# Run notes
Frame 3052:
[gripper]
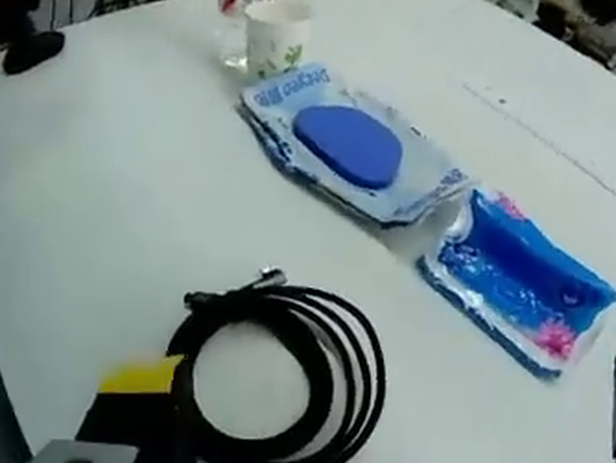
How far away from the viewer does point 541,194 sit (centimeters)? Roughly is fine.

34 cm

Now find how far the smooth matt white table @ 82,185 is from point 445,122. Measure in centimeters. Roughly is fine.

37 cm

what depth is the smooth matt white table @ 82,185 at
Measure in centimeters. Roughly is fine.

28 cm

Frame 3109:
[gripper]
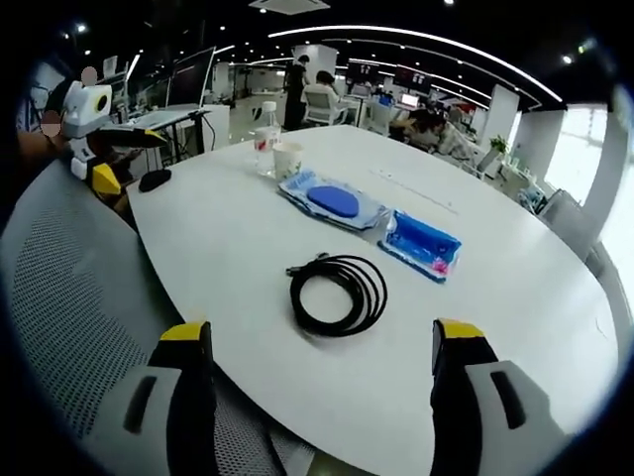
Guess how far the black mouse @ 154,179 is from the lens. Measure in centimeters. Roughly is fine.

40 cm

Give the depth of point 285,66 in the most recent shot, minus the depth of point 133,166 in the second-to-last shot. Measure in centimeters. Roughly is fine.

402 cm

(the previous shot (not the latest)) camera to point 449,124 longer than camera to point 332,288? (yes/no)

Yes

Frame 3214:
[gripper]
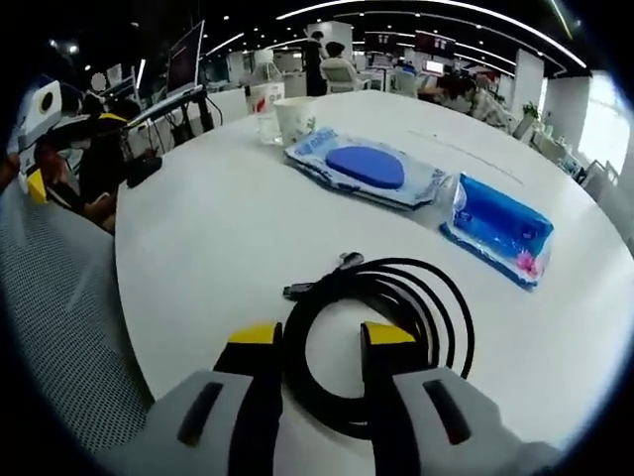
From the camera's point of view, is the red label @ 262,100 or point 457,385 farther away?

The red label @ 262,100

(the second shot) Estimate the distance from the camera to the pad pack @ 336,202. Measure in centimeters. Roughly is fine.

40 cm

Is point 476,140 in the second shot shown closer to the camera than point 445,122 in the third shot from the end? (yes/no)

No

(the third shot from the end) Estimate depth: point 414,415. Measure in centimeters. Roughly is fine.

20 cm

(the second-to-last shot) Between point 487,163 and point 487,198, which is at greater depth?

Point 487,163

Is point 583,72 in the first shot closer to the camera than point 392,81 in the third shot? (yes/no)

Yes

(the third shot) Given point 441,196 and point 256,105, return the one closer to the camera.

Point 441,196

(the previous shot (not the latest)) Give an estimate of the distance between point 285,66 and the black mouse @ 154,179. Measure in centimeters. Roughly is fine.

596 cm

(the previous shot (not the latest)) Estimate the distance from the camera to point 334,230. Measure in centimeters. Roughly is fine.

36 cm

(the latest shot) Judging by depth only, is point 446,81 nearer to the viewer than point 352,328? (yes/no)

No

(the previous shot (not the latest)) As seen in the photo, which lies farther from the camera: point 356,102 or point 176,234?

Point 356,102

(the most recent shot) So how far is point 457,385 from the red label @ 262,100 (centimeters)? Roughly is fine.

39 cm

